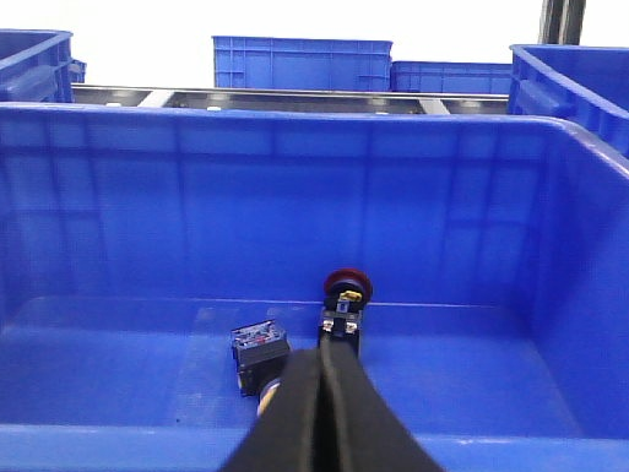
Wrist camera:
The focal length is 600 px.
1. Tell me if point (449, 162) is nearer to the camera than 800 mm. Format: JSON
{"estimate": true}
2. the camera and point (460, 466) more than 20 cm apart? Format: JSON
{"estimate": false}
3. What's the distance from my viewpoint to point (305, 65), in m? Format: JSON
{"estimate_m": 1.414}
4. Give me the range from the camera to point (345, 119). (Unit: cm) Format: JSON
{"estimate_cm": 42.6}
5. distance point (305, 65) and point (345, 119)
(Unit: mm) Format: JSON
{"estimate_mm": 1039}
